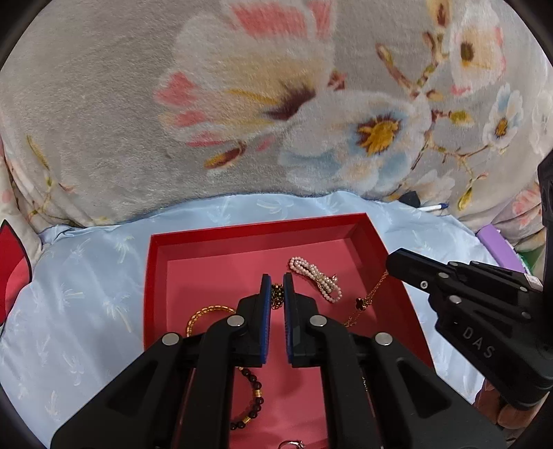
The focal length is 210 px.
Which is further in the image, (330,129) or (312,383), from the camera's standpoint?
(330,129)

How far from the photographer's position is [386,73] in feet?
0.535

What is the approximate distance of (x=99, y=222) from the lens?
266 millimetres

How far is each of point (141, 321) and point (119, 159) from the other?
0.193 m

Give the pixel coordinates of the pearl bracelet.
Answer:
[317,277]

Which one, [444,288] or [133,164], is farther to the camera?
[133,164]

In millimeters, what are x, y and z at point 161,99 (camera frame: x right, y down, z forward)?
(-115, -125, 163)

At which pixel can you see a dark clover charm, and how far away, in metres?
(361, 303), 0.211 metres

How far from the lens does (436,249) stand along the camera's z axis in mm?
270

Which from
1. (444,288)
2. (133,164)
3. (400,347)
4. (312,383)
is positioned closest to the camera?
(400,347)

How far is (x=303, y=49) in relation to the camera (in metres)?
0.146

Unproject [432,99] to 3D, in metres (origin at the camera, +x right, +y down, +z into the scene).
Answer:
(0.204, -0.163, 0.185)

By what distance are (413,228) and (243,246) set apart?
0.273m

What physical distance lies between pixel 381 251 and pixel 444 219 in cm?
25.2

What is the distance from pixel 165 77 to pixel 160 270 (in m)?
0.195

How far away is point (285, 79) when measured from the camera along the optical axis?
0.173m

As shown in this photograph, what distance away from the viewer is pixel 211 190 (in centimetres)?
28.0

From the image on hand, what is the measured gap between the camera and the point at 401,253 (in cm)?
13.0

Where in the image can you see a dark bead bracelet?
[250, 397]

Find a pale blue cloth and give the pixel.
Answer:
(86, 276)

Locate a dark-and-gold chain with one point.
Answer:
[277, 293]

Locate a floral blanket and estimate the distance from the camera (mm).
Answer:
[241,103], 189 mm

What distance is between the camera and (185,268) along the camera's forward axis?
21.9 cm
